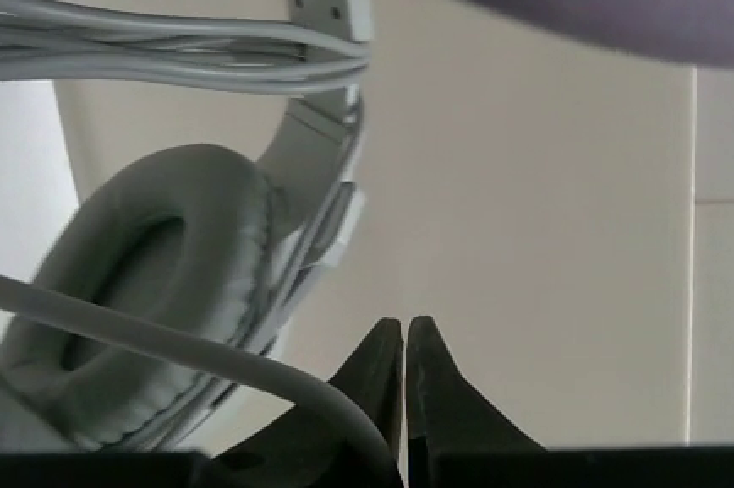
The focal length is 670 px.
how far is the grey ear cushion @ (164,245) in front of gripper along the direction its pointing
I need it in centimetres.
6.5 cm.

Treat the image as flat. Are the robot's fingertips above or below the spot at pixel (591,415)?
Above.

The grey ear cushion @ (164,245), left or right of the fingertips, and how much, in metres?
Left by 0.085 m.

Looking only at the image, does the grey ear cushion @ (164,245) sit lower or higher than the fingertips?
Higher.

